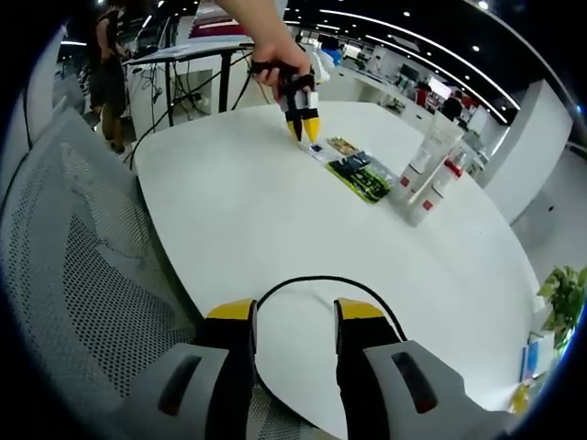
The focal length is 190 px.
> Quick one: depth of the surface at (253, 242)? Round it. Don't use digits.
Nine inches
> Quick one: depth of the surface at (344, 191)? Round it. Don't use digits.
Thirteen inches
> Quick one: depth of the surface at (381, 215)? Round it. Don't use digits.
Twelve inches
